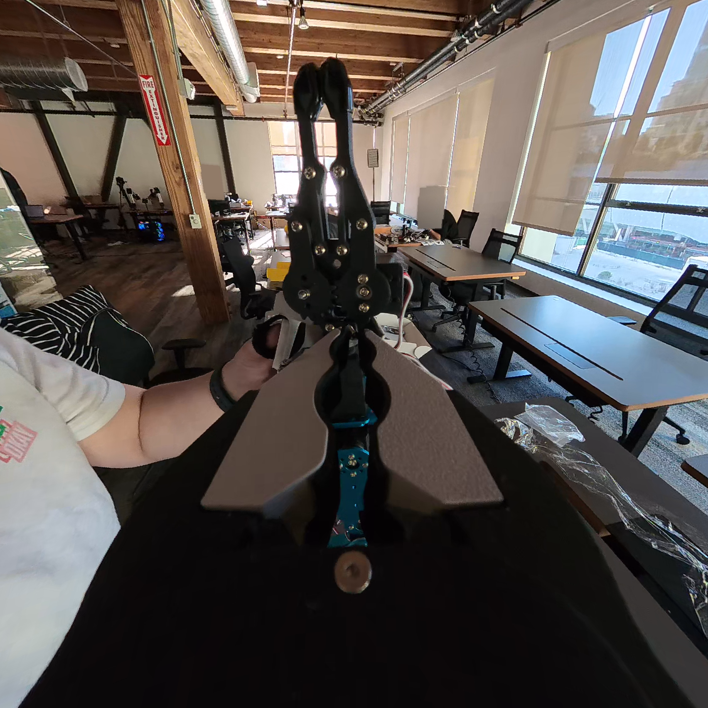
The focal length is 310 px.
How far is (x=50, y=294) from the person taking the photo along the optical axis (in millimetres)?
3065

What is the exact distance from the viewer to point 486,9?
3.397 meters

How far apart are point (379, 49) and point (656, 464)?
21.354ft

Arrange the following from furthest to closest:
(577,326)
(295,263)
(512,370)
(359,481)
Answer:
(512,370) > (577,326) > (359,481) > (295,263)

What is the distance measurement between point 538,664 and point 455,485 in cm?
3.0

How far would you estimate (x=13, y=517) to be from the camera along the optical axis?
26.1 cm

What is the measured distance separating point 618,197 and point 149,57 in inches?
179.13

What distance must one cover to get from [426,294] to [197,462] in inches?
150.10

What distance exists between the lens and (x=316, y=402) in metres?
0.091

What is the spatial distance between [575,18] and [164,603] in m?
5.360

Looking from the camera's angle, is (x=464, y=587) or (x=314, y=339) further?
(x=314, y=339)

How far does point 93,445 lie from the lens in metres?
0.391

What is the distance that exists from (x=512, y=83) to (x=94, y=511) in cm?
597.4

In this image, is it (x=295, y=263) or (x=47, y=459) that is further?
(x=47, y=459)

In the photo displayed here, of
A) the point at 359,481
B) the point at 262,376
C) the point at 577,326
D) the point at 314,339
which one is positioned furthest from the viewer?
the point at 577,326

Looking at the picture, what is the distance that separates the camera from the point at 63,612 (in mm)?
276

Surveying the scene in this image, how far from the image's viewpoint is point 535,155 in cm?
411.7

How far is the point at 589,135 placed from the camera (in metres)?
3.437

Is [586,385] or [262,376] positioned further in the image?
[586,385]

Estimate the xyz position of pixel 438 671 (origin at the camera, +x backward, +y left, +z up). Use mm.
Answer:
(-40, -11, -41)

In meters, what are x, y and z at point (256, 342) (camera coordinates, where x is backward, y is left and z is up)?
(-0.244, 0.076, 0.008)

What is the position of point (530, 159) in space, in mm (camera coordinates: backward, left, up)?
(-4203, -2393, 2633)

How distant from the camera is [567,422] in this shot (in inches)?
23.04
